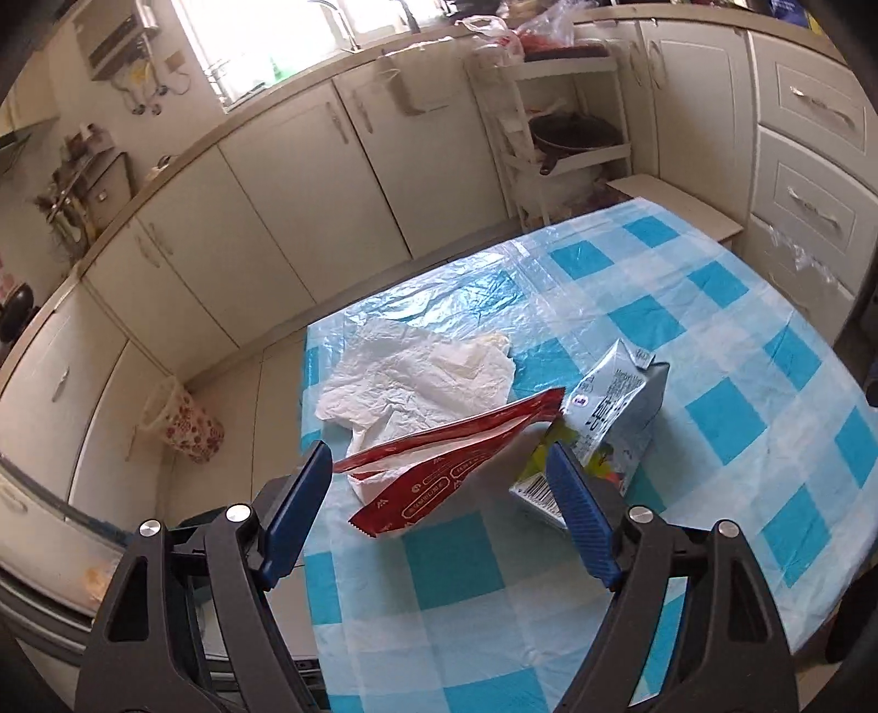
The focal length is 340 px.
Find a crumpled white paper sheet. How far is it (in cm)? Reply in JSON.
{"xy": [417, 379], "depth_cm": 27.9}
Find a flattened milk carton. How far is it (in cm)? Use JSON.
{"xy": [609, 428], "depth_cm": 16.7}
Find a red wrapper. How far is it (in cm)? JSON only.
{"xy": [439, 477], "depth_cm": 19.8}
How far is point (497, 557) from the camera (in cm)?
17.8
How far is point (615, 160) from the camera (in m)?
0.803
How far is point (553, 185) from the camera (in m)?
0.808
